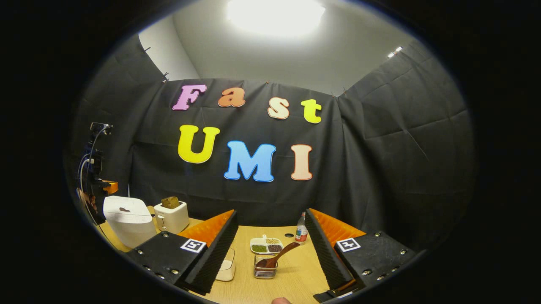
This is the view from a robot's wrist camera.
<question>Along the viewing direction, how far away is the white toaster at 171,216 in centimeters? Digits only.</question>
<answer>44.2</answer>
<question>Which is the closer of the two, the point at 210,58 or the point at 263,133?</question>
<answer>point at 263,133</answer>
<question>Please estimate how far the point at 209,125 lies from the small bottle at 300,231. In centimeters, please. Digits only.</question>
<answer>100.0</answer>
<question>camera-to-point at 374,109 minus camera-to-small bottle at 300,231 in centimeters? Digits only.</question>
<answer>20.6</answer>
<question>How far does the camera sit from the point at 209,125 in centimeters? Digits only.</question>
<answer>95.1</answer>
